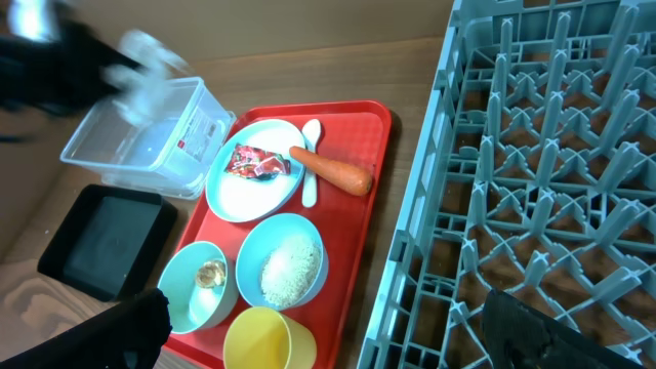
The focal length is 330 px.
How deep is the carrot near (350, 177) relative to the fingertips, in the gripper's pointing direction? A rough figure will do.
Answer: Close to 32 centimetres.
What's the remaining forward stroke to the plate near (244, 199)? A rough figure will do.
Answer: Approximately 39 centimetres.
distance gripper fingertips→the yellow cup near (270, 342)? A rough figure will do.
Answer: Something like 30 centimetres.
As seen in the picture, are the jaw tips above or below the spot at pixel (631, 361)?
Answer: The jaw tips appear above the spot at pixel (631, 361) in the picture.
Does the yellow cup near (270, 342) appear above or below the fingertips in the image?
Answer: In the image, the yellow cup near (270, 342) is below the fingertips.
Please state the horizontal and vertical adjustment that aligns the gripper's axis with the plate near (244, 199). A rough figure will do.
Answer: Shift 13 centimetres left and 17 centimetres down.
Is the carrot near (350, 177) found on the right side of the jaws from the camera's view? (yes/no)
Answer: Yes
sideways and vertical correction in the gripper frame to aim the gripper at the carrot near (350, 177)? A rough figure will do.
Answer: Move 3 centimetres right and 10 centimetres down.
